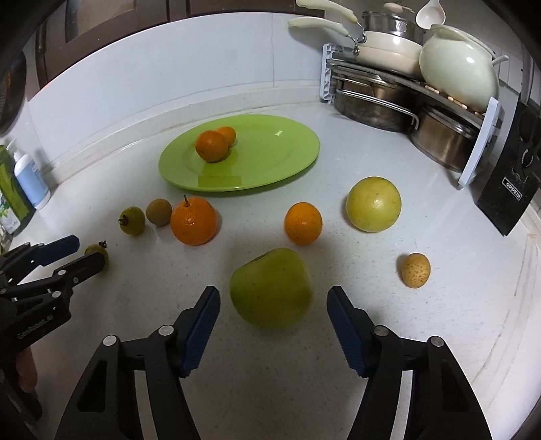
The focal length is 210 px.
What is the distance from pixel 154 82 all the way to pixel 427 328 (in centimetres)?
55.6

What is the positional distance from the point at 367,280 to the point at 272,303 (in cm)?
8.9

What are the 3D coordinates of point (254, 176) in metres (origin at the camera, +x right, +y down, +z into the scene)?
(-0.020, -0.061, 0.218)

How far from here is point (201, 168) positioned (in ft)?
0.809

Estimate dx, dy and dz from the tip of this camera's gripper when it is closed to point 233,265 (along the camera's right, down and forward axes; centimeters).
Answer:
(-3.3, -1.0, 3.3)

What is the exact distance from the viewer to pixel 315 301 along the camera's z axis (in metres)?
0.142

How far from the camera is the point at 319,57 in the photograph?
376 millimetres

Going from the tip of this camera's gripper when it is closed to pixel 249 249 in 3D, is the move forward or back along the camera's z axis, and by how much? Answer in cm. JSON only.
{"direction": "forward", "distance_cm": 4.3}

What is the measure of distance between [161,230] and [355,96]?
0.369 metres

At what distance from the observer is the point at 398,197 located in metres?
0.154

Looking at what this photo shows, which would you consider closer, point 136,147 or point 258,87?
point 136,147

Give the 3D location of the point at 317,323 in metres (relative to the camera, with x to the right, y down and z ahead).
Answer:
(0.030, 0.062, 0.132)

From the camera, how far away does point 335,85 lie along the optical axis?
407 millimetres

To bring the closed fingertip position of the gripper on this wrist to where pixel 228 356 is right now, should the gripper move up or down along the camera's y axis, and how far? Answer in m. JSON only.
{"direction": "down", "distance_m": 0.044}

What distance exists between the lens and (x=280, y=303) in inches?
4.06

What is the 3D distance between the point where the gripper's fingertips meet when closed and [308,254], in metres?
0.052

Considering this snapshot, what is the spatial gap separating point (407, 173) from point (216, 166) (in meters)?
0.269

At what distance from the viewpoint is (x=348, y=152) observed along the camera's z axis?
0.916 ft

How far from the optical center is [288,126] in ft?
0.981

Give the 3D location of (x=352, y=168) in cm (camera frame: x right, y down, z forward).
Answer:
(10.4, -8.4, 25.1)

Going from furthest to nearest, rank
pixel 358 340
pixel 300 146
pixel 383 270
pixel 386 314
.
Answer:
pixel 300 146 > pixel 383 270 > pixel 386 314 > pixel 358 340

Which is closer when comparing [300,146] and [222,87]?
[300,146]

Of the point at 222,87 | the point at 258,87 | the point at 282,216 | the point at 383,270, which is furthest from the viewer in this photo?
the point at 258,87

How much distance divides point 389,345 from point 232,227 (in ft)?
0.515

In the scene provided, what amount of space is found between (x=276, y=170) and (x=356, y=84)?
0.288m

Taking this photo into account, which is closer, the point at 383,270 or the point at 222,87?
the point at 383,270

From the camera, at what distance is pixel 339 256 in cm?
16.6
